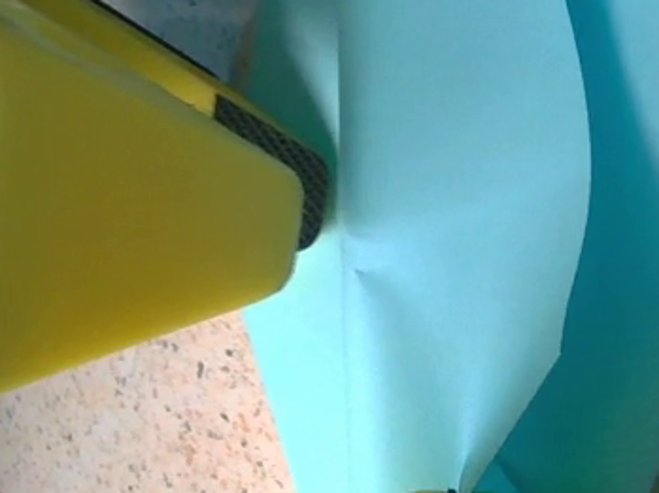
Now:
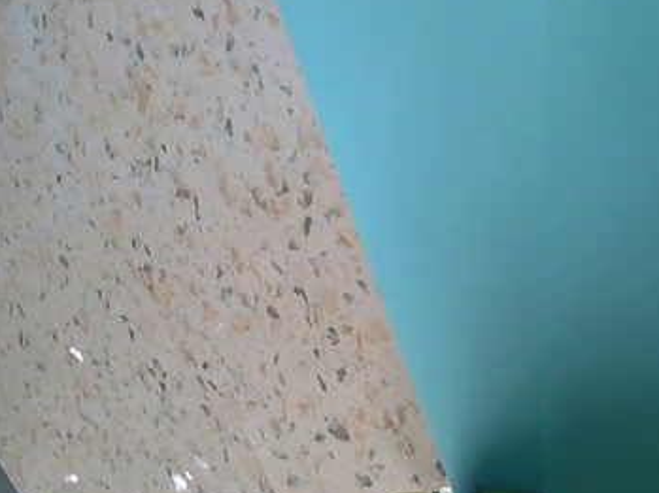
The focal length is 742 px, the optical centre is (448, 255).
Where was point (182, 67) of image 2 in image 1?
[215, 445]
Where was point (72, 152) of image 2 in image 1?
[140, 473]
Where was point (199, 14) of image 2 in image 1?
[225, 417]
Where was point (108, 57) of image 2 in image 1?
[167, 421]
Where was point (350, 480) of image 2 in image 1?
out of view
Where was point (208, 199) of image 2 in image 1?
out of view
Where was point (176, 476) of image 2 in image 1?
out of view
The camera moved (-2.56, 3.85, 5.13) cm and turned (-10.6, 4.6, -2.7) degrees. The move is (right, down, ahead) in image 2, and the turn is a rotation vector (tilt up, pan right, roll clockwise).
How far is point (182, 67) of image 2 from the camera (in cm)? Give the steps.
Same point in image 1: (215, 445)
Lens distortion: small
Corrected for the turn = (215, 445) rotated by (10.6, -4.6, 2.7) degrees = (150, 295)
Parallax in y = 295 - 67 = 228 px
Pixels from centre = 295 - 255 = 40 px
Depth = (focal length * move down - pixels from centre * move ahead) / parallax = (742 * 3.85 - 40 * 5.13) / 228 = (2856.7 - 205.2) / 228 = 2651.5 / 228 = 11.6 cm
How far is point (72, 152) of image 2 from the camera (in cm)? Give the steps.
Same point in image 1: (140, 473)
Lens distortion: small
Corrected for the turn = (140, 473) rotated by (10.6, -4.6, 2.7) degrees = (73, 319)
Parallax in y = 319 - 152 = 167 px
Pixels from centre = 319 - 255 = 64 px
Depth = (focal length * move down - pixels from centre * move ahead) / parallax = (742 * 3.85 - 64 * 5.13) / 167 = (2856.7 - 328.32) / 167 = 2528.38 / 167 = 15.1 cm
